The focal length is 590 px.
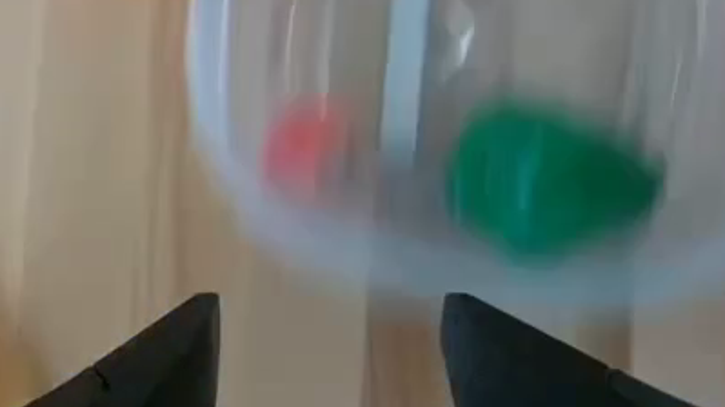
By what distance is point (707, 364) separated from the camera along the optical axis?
0.656 feet

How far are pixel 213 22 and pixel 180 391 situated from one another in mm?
167

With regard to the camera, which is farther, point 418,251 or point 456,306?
point 418,251

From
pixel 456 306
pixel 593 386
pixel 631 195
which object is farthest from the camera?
pixel 631 195

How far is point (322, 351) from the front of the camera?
20.5 centimetres

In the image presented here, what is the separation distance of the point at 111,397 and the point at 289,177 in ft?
0.49

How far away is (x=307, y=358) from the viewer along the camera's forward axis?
0.20 m

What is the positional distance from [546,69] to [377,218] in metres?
0.07

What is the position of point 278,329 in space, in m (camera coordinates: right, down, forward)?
(-0.030, 0.045, 0.206)

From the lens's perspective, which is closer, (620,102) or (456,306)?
(456,306)

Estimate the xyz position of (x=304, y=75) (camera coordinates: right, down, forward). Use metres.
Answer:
(-0.021, -0.045, 0.209)

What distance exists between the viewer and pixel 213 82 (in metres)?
0.21

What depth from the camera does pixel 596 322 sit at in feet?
0.66

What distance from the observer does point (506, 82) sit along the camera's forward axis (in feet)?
0.68

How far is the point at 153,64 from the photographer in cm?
21.2

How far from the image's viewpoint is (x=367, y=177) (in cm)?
20.7

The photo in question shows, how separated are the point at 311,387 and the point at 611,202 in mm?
115

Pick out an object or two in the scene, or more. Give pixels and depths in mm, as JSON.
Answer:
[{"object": "tupperware", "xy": [502, 89], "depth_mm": 206}]
